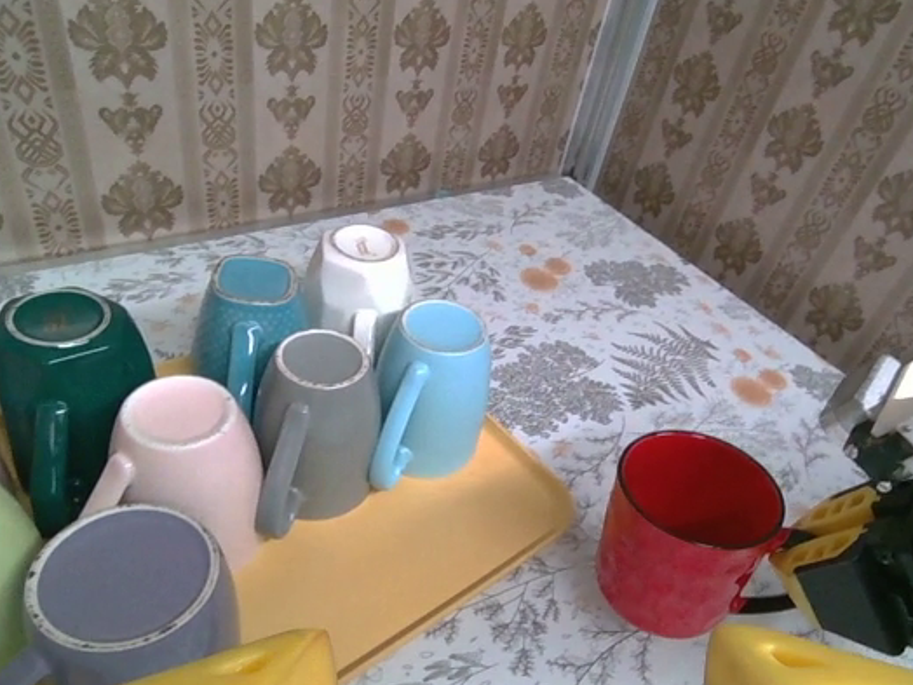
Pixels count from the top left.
Would a hand coming straight in from the right edge of the frame pass the red mug at (696,513)'s horizontal position before reaching the pink mug at (183,452)'s? Answer: Yes.
Camera's-eye view: which sideways move, left or right, would risk hitting the grey mug at (319,394)? Answer: Left.
Ranked by vertical place in the image, with rank 1 nearest the top edge, which of the red mug at (696,513) or the grey mug at (319,394) has the higher-numbered rank? Answer: The red mug.
In the camera image, does the pink mug at (183,452) fail to be on the gripper's left? Answer: No.
To slide the grey mug at (319,394) away from the red mug at (696,513), which way do I push it, left or right, from the camera's view? Answer: Left.
